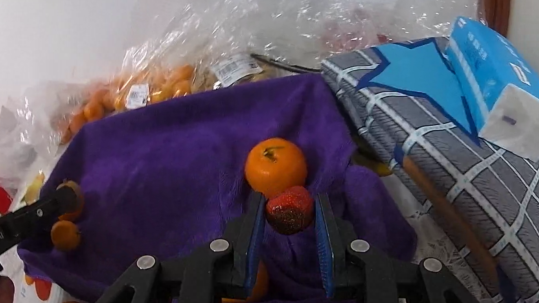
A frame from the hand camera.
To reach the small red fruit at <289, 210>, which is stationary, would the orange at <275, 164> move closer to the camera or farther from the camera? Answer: Closer
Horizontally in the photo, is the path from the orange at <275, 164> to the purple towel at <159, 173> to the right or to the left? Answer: Left
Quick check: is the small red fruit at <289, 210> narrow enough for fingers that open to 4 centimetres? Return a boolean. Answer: True
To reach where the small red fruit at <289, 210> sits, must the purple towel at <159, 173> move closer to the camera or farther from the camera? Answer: Closer
